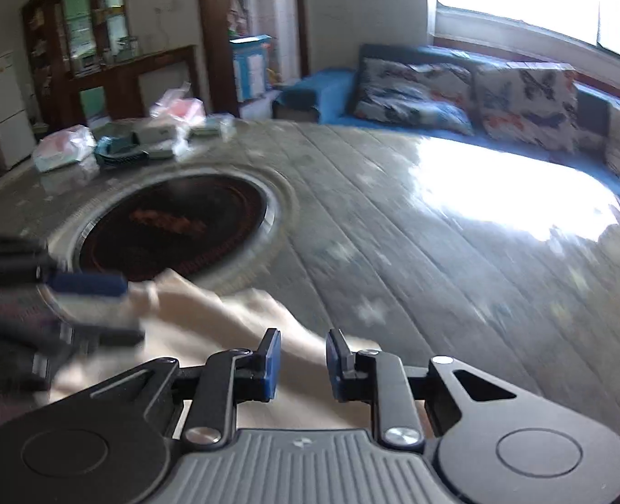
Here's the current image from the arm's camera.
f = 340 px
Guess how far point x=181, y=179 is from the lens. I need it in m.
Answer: Estimated at 0.438 meters.
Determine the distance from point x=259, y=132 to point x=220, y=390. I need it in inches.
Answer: 21.6 inches
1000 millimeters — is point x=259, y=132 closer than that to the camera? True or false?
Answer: true
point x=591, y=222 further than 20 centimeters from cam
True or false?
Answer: true
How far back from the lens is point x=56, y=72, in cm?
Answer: 283.5 centimeters or so.
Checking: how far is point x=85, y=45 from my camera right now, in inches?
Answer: About 126.5 inches.
